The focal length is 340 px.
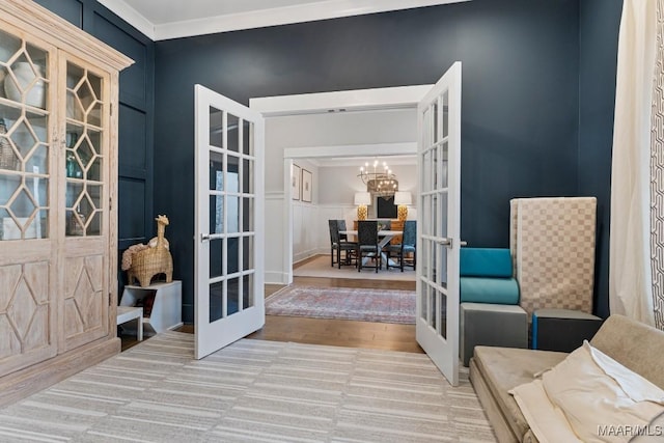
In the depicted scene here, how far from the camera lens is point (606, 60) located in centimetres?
226

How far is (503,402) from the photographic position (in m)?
1.51

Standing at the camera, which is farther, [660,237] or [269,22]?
[269,22]

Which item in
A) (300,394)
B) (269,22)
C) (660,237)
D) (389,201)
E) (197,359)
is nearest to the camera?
(660,237)

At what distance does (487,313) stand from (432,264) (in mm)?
528

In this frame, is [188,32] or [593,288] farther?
[188,32]

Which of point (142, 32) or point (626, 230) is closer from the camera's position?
point (626, 230)

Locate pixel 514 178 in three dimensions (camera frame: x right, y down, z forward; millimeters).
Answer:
(1466, -342, 2721)

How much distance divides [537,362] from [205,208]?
7.68 feet

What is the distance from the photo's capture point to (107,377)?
2240 mm

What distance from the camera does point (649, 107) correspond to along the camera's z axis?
1.66 m

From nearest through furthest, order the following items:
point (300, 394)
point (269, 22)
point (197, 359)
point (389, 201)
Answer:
1. point (300, 394)
2. point (197, 359)
3. point (269, 22)
4. point (389, 201)

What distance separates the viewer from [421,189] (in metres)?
2.89

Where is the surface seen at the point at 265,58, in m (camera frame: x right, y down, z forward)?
(-0.64, -1.55, 3.21)

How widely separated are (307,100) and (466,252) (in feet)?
6.29

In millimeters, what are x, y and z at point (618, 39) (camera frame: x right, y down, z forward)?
(1727, -1093, 2035)

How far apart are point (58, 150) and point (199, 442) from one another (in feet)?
6.49

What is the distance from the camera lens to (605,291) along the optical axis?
2.28 m

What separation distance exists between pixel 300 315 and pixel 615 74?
130 inches

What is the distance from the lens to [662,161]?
1609mm

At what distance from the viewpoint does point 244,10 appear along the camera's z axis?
314cm

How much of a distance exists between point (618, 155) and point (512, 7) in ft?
5.40

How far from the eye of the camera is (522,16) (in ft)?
8.89
